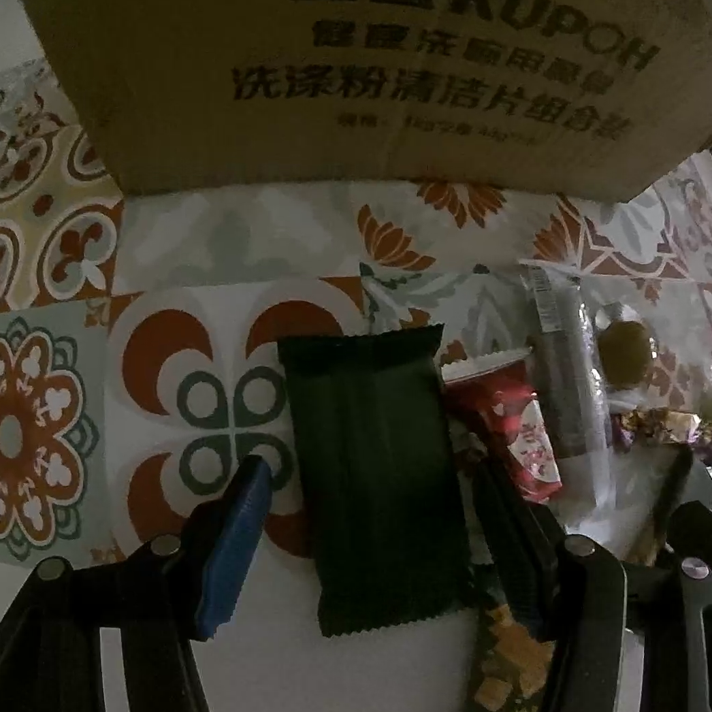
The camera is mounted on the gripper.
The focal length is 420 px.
(1) Quick one: is the dark green packet at column 378, row 475 under 3.6 inches wide?
Solution: yep
(2) How far does the camera sit from the red packet at column 521, row 434 (inches)? Round it. Write numbers in words.
Solution: five inches
(3) Which object, the dark green packet at column 378, row 475 or the cardboard box at column 378, row 33, has more distance to the camera?
Solution: the dark green packet
